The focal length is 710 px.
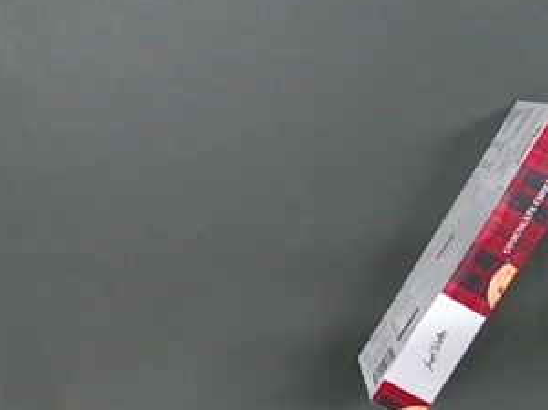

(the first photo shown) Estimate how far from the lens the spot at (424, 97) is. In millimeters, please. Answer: 540 mm
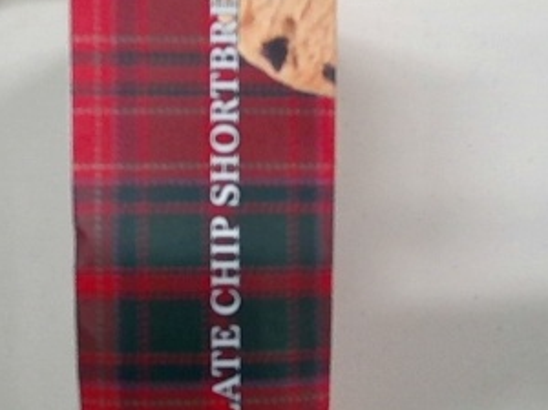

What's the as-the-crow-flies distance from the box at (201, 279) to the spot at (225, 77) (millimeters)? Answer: 33 mm
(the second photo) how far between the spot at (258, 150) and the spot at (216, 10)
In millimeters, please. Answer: 23 mm
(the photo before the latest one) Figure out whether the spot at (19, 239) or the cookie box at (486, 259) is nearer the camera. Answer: the cookie box at (486, 259)
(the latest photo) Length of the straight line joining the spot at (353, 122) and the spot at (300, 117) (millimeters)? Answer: 72 mm
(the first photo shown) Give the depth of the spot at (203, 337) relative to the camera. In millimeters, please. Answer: 570 mm
